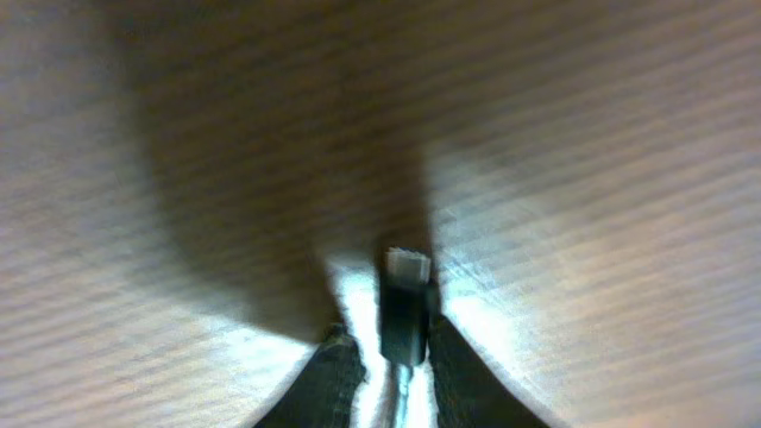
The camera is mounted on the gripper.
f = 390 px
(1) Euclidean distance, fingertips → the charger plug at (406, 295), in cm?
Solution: 2.1
